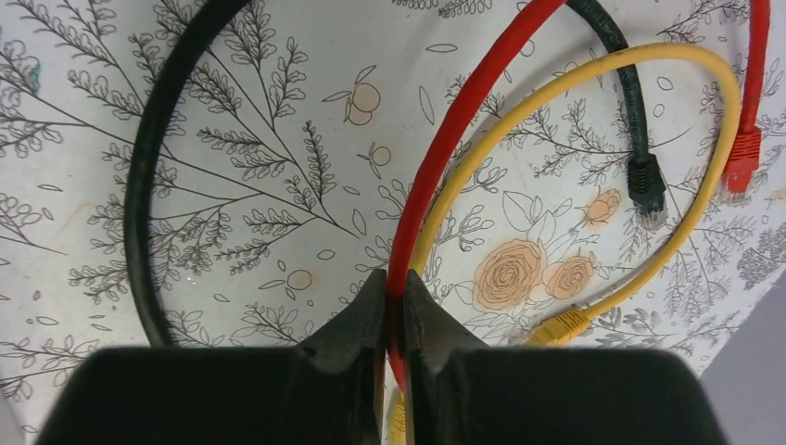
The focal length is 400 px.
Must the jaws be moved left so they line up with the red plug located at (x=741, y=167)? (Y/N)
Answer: N.
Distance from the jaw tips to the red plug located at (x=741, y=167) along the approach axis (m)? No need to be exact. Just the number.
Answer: 0.07
